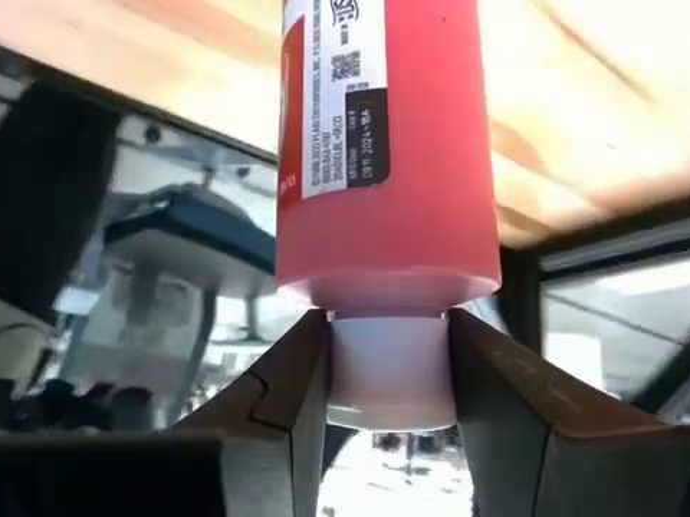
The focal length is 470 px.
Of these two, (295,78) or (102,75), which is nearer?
(295,78)

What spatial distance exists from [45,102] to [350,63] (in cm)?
27.2

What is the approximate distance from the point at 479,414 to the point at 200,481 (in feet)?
0.202

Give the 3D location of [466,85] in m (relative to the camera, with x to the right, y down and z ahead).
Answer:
(0.026, -0.037, 0.099)

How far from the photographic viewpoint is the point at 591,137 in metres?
0.266

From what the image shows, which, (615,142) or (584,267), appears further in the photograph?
(584,267)

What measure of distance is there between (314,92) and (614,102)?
206 mm

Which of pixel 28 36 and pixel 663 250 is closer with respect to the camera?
pixel 28 36

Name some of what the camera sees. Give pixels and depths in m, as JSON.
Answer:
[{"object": "red paint bottle", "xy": [384, 144], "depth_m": 0.090}]

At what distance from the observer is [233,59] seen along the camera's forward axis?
0.246 m

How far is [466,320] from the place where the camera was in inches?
3.84

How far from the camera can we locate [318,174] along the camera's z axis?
9.3cm

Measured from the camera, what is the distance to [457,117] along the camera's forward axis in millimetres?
96

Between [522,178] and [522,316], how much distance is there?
139mm

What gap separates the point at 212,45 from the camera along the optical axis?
238 mm

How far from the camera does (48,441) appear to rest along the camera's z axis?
3.5 centimetres

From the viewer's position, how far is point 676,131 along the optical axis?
0.823 feet

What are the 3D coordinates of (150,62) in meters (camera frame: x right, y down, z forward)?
(-0.107, -0.108, 0.257)
